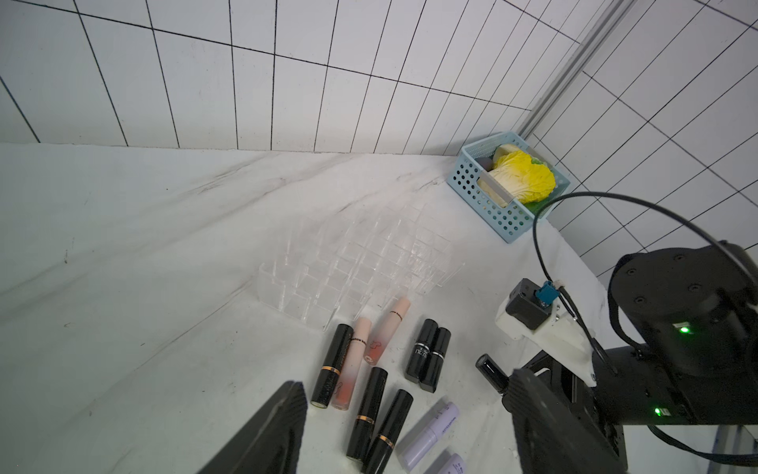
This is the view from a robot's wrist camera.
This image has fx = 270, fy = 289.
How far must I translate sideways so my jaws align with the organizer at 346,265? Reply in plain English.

The left/right gap between the gripper fingers and the organizer at 346,265 measures 6.4 cm left.

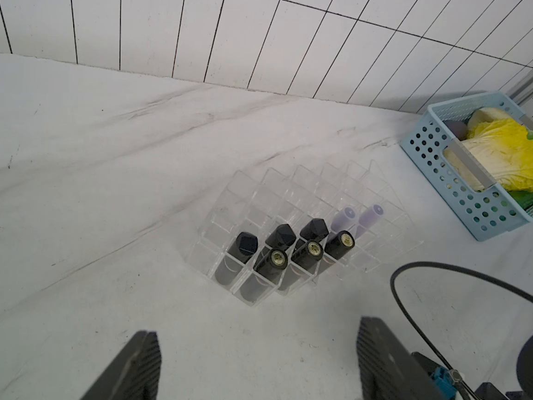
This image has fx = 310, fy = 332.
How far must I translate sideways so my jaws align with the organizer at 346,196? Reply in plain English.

The left/right gap between the gripper fingers and the organizer at 346,196 measures 14.9 cm right.

